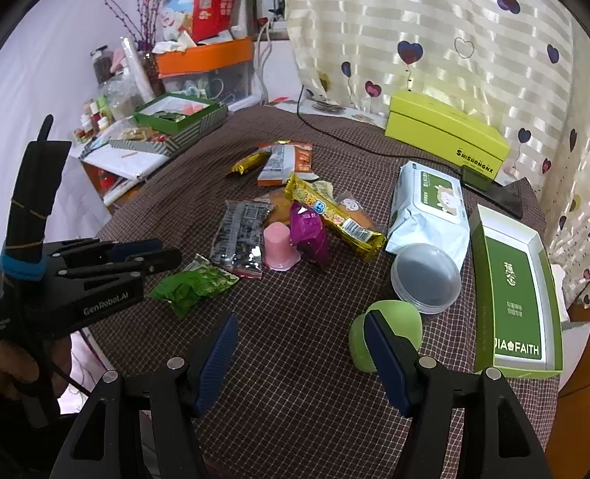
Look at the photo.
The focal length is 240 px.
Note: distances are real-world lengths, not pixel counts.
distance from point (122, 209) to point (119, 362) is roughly 11 in
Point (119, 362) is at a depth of 7 in.
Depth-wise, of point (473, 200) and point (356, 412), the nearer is point (356, 412).
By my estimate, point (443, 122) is 15 in from the camera.
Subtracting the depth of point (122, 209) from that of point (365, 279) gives -3 in.
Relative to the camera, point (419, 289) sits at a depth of 7 in.
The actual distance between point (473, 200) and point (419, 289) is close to 12 in.
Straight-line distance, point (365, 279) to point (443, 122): 15 in.
